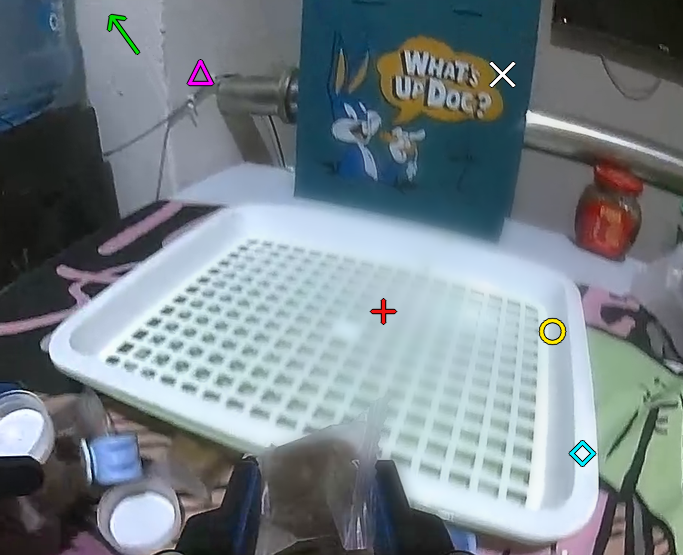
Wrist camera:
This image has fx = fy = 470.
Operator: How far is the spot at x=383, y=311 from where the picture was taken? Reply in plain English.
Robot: Roughly 13.3 inches from the viewpoint.
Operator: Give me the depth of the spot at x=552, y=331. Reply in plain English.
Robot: Its depth is about 12.8 inches.
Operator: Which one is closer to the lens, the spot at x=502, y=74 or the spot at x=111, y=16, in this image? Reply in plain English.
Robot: The spot at x=502, y=74 sits closer.
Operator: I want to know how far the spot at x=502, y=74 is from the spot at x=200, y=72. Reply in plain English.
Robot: Best guess: 15.9 inches.
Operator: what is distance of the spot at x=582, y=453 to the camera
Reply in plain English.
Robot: Somewhere near 7.7 inches.
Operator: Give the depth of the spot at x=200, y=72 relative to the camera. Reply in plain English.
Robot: Roughly 23.5 inches from the viewpoint.
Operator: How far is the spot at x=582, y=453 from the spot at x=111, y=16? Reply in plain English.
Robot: Just about 27.5 inches.
